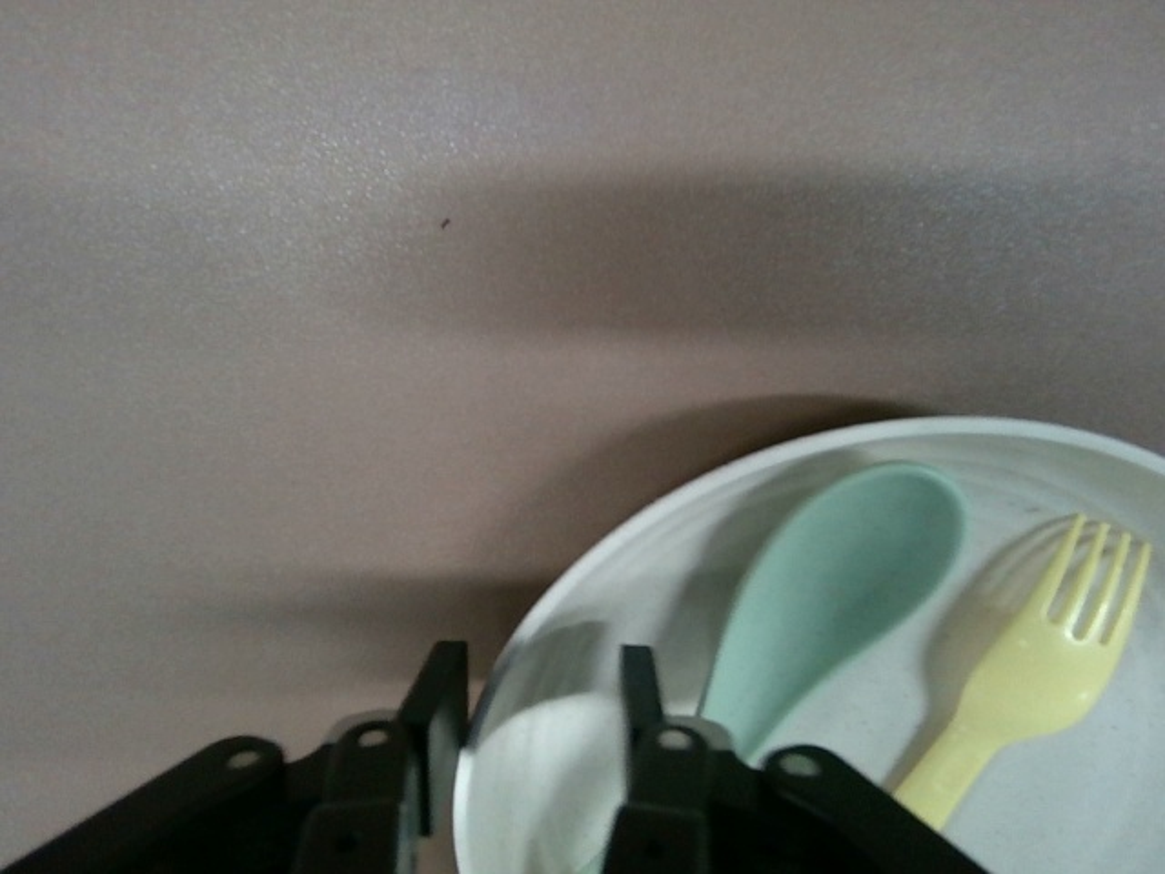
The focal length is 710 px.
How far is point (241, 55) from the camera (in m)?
0.14
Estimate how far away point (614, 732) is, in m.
0.18
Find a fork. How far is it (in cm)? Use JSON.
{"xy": [1038, 674], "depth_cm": 15.8}
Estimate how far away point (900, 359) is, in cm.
15.4
